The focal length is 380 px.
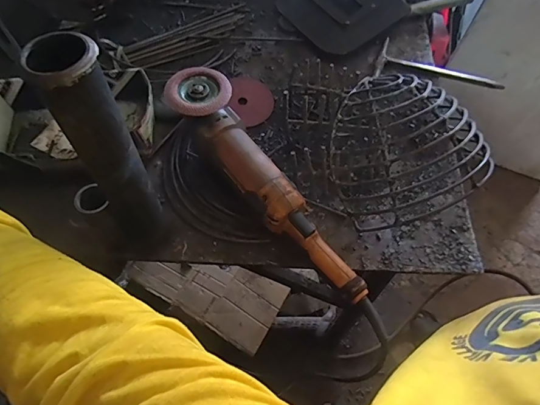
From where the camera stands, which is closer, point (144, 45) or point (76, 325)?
point (76, 325)

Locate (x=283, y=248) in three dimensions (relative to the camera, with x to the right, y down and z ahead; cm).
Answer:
(1.8, 6.1, 50.9)

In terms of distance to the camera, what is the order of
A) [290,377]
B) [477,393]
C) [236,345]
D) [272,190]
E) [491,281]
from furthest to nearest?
[491,281] > [290,377] > [236,345] > [272,190] > [477,393]

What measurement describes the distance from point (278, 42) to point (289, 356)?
948mm

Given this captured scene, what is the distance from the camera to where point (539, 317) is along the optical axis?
32.8 centimetres

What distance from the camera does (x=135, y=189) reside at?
15.45 inches

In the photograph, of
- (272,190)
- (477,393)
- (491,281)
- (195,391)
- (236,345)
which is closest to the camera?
(195,391)

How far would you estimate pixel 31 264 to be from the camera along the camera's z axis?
30.2 centimetres

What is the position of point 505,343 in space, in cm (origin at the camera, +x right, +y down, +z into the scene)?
(19.4, 11.6, 31.5)

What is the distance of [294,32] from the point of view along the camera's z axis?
72.2 centimetres

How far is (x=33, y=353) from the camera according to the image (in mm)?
249

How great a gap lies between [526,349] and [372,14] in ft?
2.050

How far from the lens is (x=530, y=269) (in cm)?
141.9

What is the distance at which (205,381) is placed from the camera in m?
0.210

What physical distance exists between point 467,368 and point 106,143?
13.61 inches

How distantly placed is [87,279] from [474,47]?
1.434 m

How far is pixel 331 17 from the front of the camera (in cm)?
71.0

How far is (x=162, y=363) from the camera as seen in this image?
0.715ft

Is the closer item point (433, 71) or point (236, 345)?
point (433, 71)

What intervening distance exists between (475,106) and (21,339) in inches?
64.13

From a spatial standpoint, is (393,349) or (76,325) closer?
(76,325)

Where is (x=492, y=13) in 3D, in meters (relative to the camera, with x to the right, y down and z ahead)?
(0.698, -0.593, 1.194)

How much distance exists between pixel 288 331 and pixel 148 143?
890 millimetres
